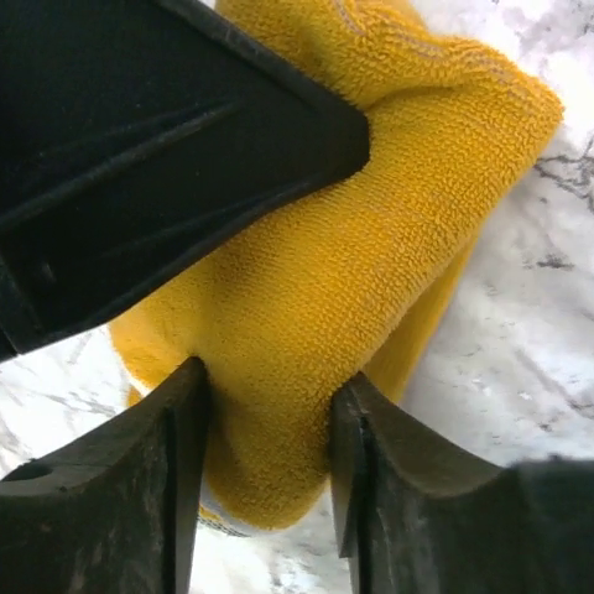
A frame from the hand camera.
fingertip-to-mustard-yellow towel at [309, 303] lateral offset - right 1 cm
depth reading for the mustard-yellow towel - 12 cm
